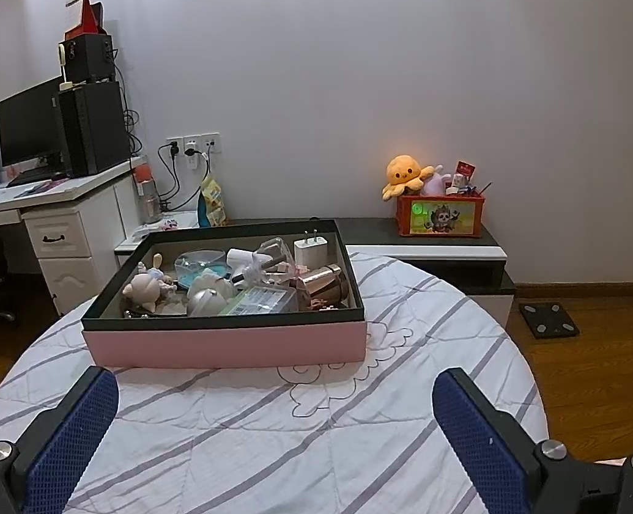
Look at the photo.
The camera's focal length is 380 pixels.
Input: Need depth of the spot at (436, 226) from the camera. Use a full sentence.
Output: The distance between the lens and the spot at (436, 226) is 1.37 m.
Input: Along the viewing direction, how far away is the spot at (295, 96)? Use a full sentence.
Output: The scene depth at the spot at (295, 96) is 1.41 m.
Input: Tell me the distance from the camera to the spot at (128, 106). Use a full sentence.
Output: In this image, the depth of the spot at (128, 106) is roughly 1.45 m.
Input: If I'm looking through this camera, how far away is the spot at (120, 430)? Use a full sentence.
Output: In this image, the depth of the spot at (120, 430) is roughly 0.26 m.
Input: So how far away from us is the spot at (159, 124) in this picture? Use a full sentence.
Output: As far as I can tell, the spot at (159, 124) is 1.49 m from the camera.
Input: Estimate how far from the lens the spot at (306, 119) is. Use a full sentence.
Output: The depth of the spot at (306, 119) is 1.45 m.
Input: Give me the range from the camera to the spot at (230, 35). Use a full sentence.
Output: The image puts the spot at (230, 35) at a depth of 1.32 m.
